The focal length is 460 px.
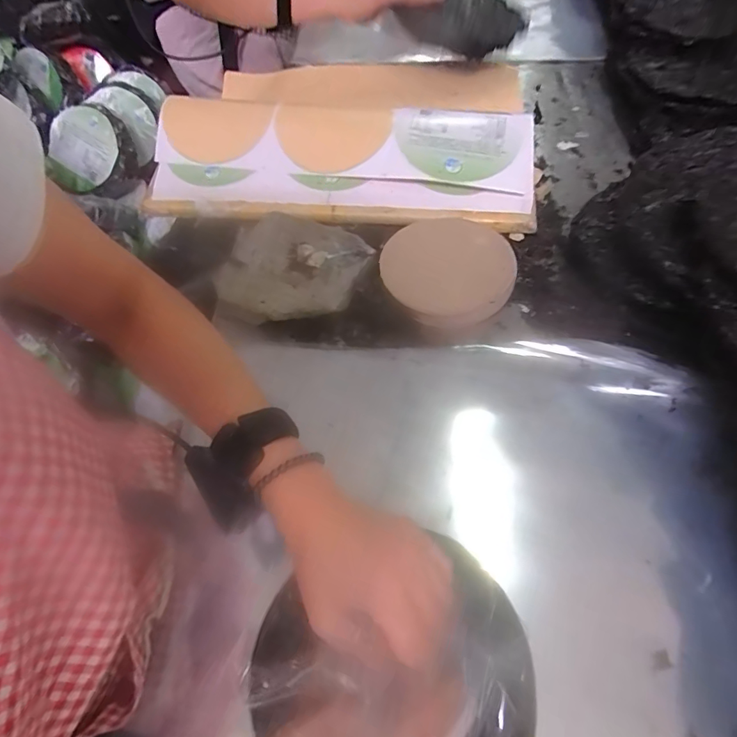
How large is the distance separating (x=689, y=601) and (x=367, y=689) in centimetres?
27.1

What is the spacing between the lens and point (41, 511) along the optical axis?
0.212 meters

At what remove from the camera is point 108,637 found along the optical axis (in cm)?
24.8

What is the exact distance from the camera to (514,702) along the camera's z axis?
0.900 ft

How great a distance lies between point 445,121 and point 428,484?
1.524ft

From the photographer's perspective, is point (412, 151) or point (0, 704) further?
point (412, 151)

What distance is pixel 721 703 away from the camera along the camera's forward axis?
1.051 ft

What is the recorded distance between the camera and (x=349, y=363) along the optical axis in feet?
1.593

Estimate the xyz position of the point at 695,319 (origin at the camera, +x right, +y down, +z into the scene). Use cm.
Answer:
(30.8, -4.6, 43.2)

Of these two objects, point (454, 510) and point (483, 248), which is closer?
point (454, 510)

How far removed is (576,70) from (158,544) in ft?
2.921

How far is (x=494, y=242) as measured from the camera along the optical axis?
1.733 ft

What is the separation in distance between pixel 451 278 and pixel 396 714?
1.286ft

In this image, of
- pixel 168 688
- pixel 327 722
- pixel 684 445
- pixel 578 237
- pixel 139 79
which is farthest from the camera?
pixel 139 79

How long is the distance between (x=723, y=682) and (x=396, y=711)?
0.252 meters

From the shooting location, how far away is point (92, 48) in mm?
956

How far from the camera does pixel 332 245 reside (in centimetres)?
53.1

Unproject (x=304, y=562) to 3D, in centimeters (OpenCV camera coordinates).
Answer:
(-3.9, 12.0, 28.4)

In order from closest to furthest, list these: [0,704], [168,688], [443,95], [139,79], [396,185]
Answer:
[0,704], [168,688], [396,185], [443,95], [139,79]

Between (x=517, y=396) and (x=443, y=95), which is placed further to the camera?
(x=443, y=95)

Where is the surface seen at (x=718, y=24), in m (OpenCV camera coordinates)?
(0.520, -0.511, 0.681)

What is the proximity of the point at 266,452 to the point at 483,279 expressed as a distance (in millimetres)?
309

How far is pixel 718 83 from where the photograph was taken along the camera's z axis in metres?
0.625
